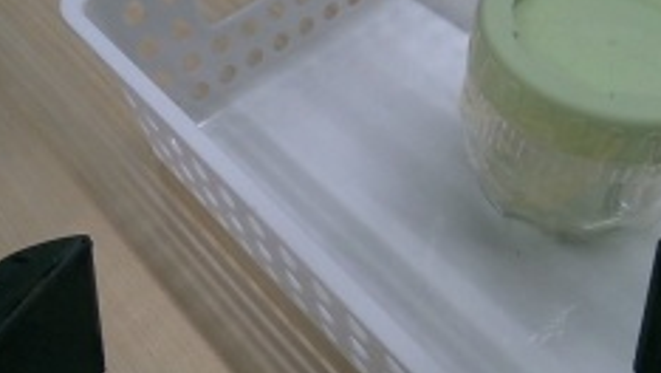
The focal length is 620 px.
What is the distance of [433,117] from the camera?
0.837 feet

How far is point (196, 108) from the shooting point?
0.250 meters

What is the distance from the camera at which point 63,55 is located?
0.943ft

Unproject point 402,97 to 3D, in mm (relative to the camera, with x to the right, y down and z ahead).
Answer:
(30, -37, 262)

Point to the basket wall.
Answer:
(278, 264)

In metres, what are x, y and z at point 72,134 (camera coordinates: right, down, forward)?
(-0.110, -0.022, 0.260)

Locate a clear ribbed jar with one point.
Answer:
(597, 94)

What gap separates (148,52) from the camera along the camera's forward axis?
219 millimetres

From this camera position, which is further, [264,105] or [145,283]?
[264,105]

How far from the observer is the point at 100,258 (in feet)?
0.738

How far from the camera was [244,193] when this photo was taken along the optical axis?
14.6 centimetres

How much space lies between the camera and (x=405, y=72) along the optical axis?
270 millimetres

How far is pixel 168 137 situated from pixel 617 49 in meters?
0.139

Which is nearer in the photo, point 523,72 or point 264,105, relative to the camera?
point 523,72

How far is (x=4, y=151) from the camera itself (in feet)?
0.840

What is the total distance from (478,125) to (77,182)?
0.518 ft

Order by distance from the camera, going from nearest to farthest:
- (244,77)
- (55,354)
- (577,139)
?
1. (55,354)
2. (577,139)
3. (244,77)

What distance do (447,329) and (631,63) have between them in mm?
98

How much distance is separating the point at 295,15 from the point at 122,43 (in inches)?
3.10

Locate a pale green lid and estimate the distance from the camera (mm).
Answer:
(617, 32), 186 mm
